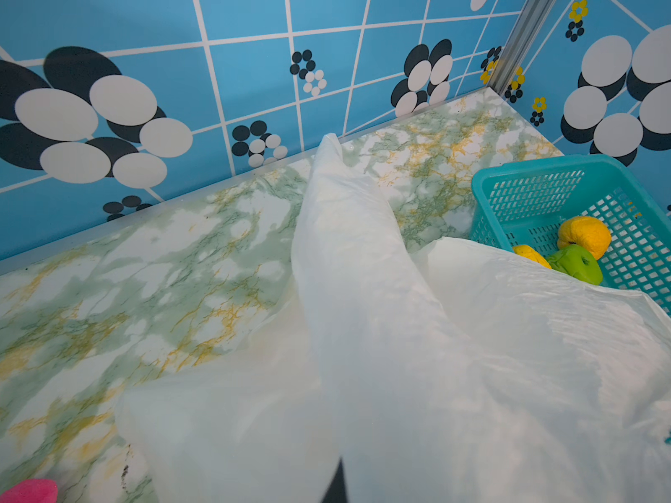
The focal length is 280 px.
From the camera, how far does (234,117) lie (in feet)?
1.32

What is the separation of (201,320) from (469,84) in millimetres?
660

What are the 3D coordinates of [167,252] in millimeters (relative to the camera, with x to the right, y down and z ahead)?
(-208, -1, 394)

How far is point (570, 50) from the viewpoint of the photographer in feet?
1.52

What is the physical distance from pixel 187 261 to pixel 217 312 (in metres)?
0.08

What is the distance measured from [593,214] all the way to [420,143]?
11.83 inches

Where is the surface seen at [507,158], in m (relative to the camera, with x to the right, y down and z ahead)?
(0.326, -0.165, 0.486)

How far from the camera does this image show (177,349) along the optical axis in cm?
34.5

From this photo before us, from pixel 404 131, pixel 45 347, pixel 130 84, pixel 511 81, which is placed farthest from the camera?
pixel 511 81

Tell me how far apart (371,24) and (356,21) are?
0.03 m

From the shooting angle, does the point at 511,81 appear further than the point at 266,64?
Yes

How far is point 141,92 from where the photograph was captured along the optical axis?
0.33 m

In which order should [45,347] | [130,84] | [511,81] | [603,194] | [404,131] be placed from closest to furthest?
[130,84] < [45,347] < [603,194] < [404,131] < [511,81]

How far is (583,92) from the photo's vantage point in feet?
1.55

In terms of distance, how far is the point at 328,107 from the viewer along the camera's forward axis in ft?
1.50

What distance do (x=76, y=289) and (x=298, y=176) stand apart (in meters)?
0.29

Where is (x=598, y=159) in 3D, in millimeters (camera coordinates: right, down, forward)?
(380, -124, 351)

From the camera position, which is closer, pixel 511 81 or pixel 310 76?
pixel 310 76

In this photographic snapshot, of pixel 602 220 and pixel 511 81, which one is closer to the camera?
pixel 602 220

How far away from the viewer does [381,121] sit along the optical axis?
540mm

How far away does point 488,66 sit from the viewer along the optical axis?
1.850ft

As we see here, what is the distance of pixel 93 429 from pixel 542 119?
851mm

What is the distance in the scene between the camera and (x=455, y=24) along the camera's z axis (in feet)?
1.45
